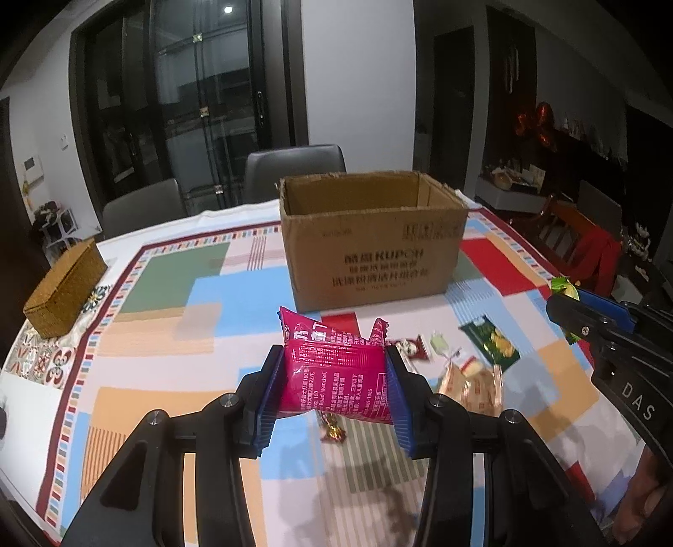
(1) How far is the orange-white packet at <470, 389> from the open cardboard box at <370, 239>, in inches? Roughly is fine. Digits only.
Solution: 8
(2) Estimate the real-world distance between the magenta snack packet at <336, 370> and the patchwork tablecloth at <168, 358>. Answer in inches. Roughly is fine. Digits only.
Solution: 13
(3) What is the distance between the camera and the patchwork tablecloth at <168, 358>, in inches? Roughly is fine. Digits only.
Solution: 12
(4) How far away from the viewer does the dark green packet at <492, 343> sit, in inches? Roughly is fine. Digits only.
Solution: 11
(5) What's the spatial distance between the small red packet at <408, 349> and the dark green packet at <492, 343>, in inches? Roughly is fine. Digits only.
Solution: 5
(6) For this image, determine the depth of the surface at <400, 259>. Answer in inches. Roughly is fine. Digits only.
Solution: 13
